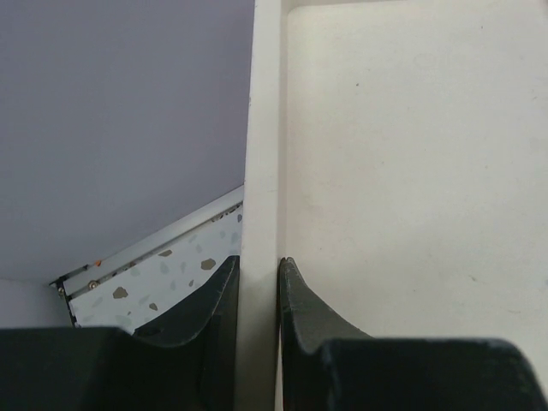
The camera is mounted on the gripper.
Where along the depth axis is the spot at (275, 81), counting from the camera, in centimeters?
15 cm

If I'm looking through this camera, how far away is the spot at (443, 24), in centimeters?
20 cm

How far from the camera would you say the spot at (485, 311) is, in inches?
6 in

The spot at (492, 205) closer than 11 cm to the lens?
No

